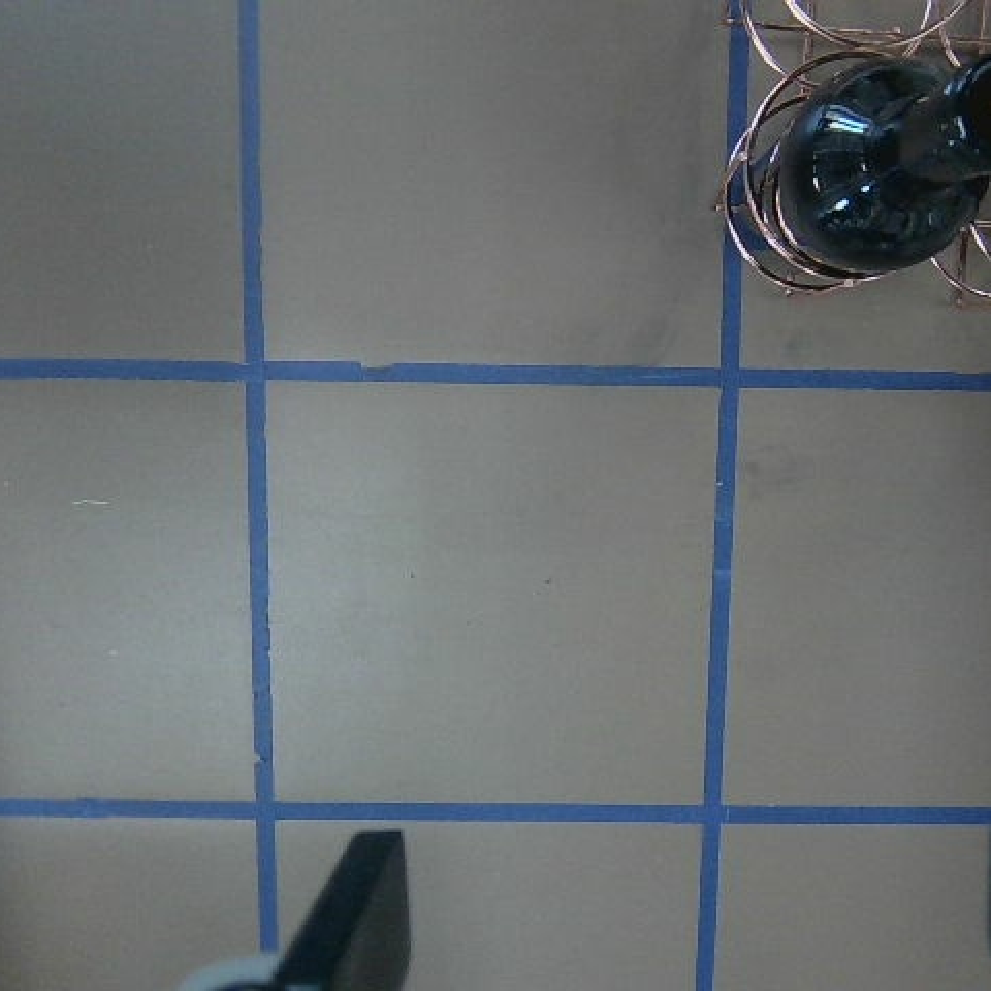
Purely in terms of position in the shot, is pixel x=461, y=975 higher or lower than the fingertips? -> In the shot, pixel x=461, y=975 appears lower than the fingertips.
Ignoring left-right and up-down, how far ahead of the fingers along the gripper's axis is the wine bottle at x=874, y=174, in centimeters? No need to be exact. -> The wine bottle at x=874, y=174: 16 centimeters.
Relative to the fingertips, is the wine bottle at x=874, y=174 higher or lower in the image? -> The wine bottle at x=874, y=174 is higher in the image.
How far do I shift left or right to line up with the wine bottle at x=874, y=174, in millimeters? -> My estimate is 68 millimeters to the right.
